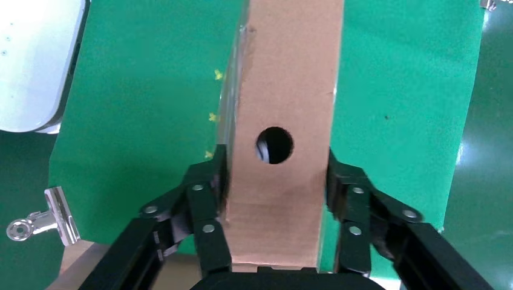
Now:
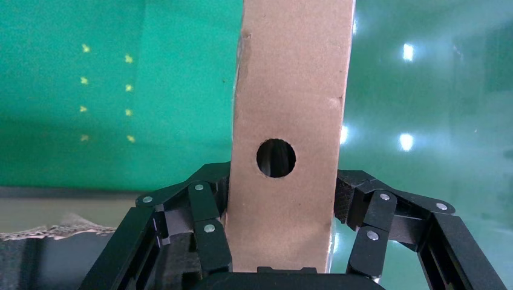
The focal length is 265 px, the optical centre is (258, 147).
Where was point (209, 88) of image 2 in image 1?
[362, 126]
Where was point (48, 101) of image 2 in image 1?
[166, 141]
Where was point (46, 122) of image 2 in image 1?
[162, 168]
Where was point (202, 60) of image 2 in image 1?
[356, 86]
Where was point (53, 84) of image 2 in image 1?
[174, 121]
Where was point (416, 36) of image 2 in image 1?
out of view
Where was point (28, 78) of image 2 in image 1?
[148, 113]
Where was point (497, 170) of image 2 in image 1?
out of view
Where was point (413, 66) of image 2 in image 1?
out of view
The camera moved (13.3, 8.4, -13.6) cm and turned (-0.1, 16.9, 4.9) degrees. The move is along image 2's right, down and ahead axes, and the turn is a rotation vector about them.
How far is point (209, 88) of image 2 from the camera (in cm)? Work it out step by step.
In image 1: (362, 126)
Lens distortion: small
With the camera's turn undone = (362, 126) rotated by (0.1, -16.9, -4.9) degrees = (277, 122)
Parallax in x = 277 − 209 = 68 px
Pixels from centre = 277 − 258 = 19 px
Depth = (focal length × move right − pixels from centre × move ahead) ÷ parallax = (265 × 13.3 − 19 × (-13.6)) ÷ 68 = (3524.5 − (-258.4)) ÷ 68 = 3782.9 ÷ 68 = 55.6 cm
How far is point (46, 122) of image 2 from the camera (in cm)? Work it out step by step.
In image 1: (162, 168)
Lens distortion: small
With the camera's turn undone = (162, 168) rotated by (0.1, -16.9, -4.9) degrees = (63, 184)
Parallax in y = 184 − 122 = 62 px
Pixels from centre = 184 − 147 = 37 px
Depth = (focal length × move down − pixels from centre × move ahead) ÷ parallax = (265 × 8.4 − 37 × (-13.6)) ÷ 62 = (2226 − (-503.2)) ÷ 62 = 2729.2 ÷ 62 = 44.0 cm
